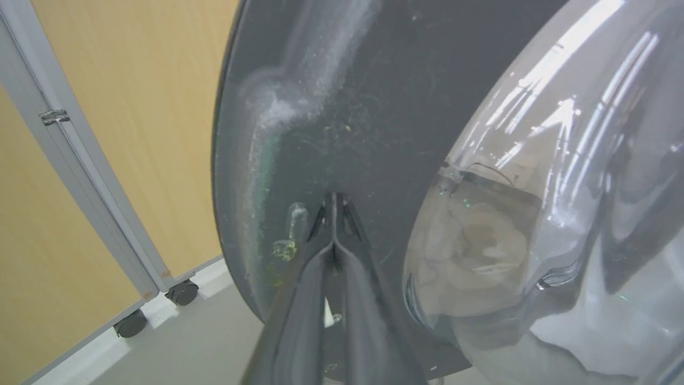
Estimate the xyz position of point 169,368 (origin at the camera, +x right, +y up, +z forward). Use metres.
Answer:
(-0.377, -0.409, 0.563)

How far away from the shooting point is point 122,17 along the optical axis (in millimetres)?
381

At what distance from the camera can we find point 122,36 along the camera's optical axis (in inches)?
15.23

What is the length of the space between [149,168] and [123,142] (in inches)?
2.32

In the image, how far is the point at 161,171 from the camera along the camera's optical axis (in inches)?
19.27

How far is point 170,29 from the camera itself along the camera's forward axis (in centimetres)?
42.3

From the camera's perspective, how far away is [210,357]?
580 millimetres

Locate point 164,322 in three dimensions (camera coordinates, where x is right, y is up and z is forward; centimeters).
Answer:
(-45.2, -35.5, 66.3)

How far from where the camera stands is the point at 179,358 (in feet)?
1.903

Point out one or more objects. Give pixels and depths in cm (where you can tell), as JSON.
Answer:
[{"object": "glass bowl window", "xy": [561, 186]}, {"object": "washing machine door", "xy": [320, 106]}, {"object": "yellow partition", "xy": [133, 106], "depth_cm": 42.7}]

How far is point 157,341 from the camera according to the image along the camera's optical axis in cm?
61.8

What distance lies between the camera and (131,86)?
41.9 centimetres
